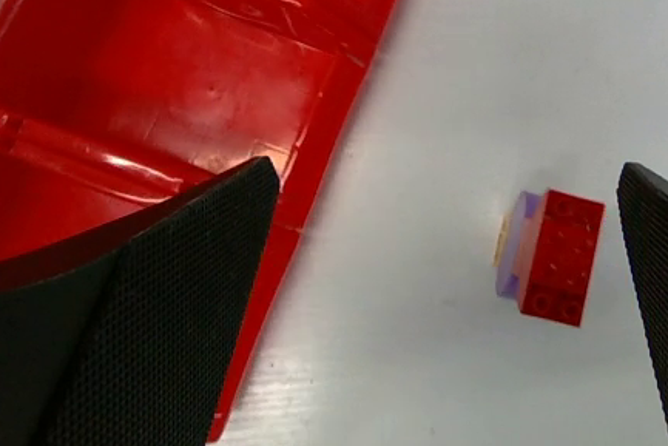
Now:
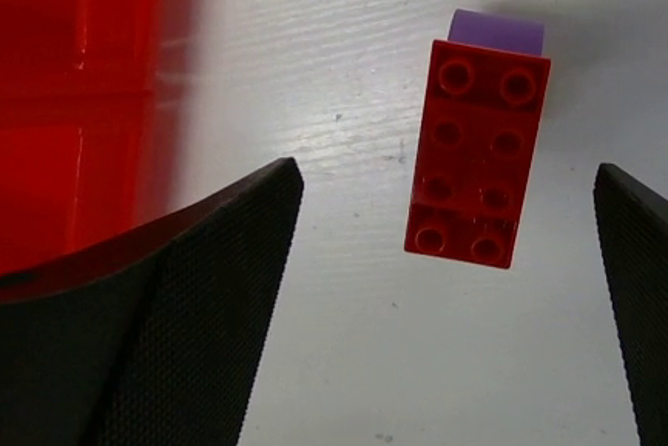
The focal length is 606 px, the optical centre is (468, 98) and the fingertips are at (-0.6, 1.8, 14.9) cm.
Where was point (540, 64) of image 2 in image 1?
[598, 207]
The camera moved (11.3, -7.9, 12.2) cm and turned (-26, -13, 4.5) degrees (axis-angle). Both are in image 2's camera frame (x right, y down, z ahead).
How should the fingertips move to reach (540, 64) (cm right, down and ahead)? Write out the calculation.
Match in image 1: (598, 207)
Lens distortion: small
With the camera's turn undone = (598, 207) rotated by (26, 13, -4.5) degrees = (758, -95)
Parallax in x = 758 − 540 = 218 px
Pixels from centre = 758 − 468 = 290 px
Depth = (focal length × move right − pixels from centre × move ahead) / parallax = (606 × 11.3 − 290 × 12.2) / 218 = (6847.8 − 3538) / 218 = 3309.8 / 218 = 15.2 cm
Right of the camera = (x − centre x) × depth / focal length = (540 − 468) × 15.2 / 606 = 1.8 cm
Down from the camera = (y − centre y) × depth / focal length = (64 − 98) × 15.2 / 606 = -0.9 cm
Offset = (right, down, depth) − fingertips = (1.8, -0.9, 15.2) − (-0.6, 1.8, 14.9) = (2.4, -2.7, 0.3) cm
If I closed now, would that point be between the fingertips? no
